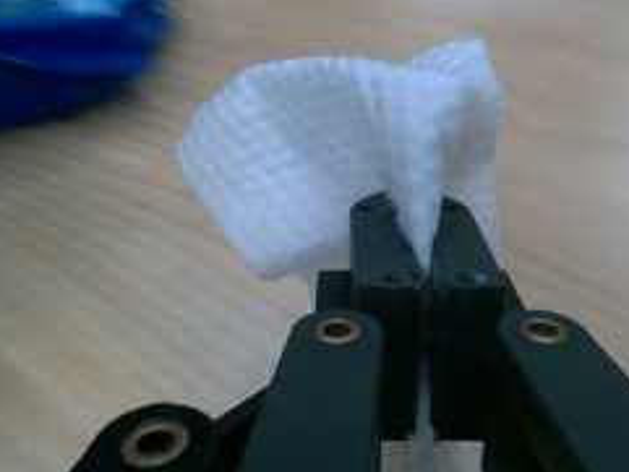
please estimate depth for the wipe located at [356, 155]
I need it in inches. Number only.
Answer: 4.3
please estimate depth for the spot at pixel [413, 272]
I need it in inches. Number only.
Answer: 3.2
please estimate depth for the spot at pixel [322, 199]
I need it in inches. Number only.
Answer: 4.8
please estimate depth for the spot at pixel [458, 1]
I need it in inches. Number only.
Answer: 11.5
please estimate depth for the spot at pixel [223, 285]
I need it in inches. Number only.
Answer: 7.6
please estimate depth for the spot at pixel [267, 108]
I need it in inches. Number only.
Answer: 4.8
